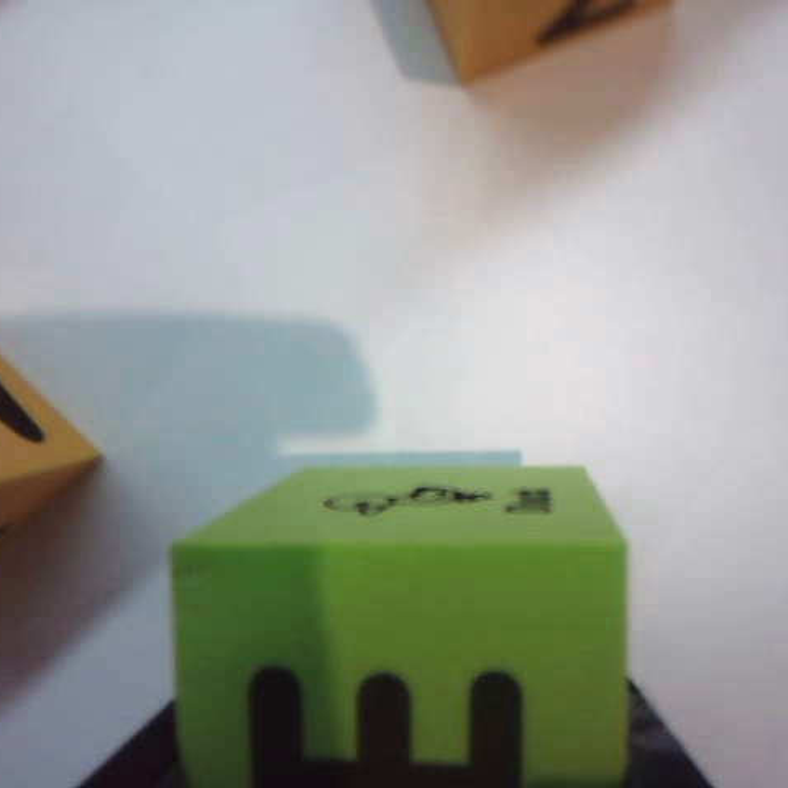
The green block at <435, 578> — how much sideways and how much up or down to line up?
0.3 centimeters right; 2.2 centimeters up
